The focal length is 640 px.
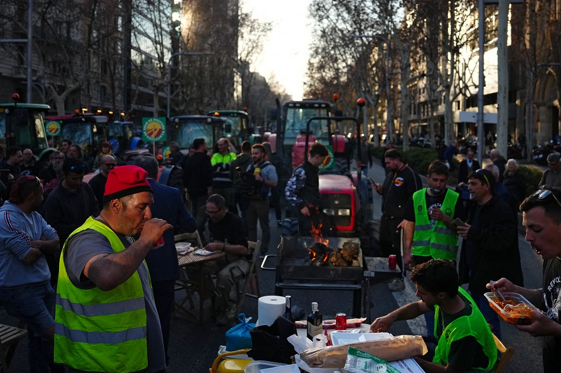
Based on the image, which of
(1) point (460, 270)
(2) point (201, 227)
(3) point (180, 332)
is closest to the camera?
(1) point (460, 270)

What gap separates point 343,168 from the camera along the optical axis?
48.4ft

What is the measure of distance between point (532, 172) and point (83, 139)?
14.4m

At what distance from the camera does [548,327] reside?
2957 millimetres

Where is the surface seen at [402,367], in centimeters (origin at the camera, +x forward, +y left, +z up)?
(365, -70, -104)

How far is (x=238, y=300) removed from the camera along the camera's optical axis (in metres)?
7.63

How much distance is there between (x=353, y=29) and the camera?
37.1 meters

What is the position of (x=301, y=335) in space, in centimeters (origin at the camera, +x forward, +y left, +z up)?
(475, -15, -111)

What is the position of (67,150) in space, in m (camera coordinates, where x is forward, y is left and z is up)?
(14.50, 4.80, 0.81)

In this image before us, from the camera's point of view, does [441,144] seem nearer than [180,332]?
No

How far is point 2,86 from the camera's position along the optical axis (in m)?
41.5

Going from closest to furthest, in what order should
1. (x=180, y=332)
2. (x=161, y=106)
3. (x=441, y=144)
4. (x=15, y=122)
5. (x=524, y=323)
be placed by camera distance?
1. (x=524, y=323)
2. (x=180, y=332)
3. (x=15, y=122)
4. (x=441, y=144)
5. (x=161, y=106)

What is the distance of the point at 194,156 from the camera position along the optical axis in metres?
11.8

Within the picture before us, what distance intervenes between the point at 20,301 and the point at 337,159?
13.1 metres

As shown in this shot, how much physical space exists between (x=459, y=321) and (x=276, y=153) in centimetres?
1262

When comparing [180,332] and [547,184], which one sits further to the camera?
[547,184]

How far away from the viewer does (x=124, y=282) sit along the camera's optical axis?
3320 millimetres

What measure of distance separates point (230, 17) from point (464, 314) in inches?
1915

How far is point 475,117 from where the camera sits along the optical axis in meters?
34.4

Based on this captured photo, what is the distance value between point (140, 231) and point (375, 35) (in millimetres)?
31424

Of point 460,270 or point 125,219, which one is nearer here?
point 125,219

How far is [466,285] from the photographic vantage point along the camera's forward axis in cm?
887

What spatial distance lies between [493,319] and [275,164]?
32.0 ft
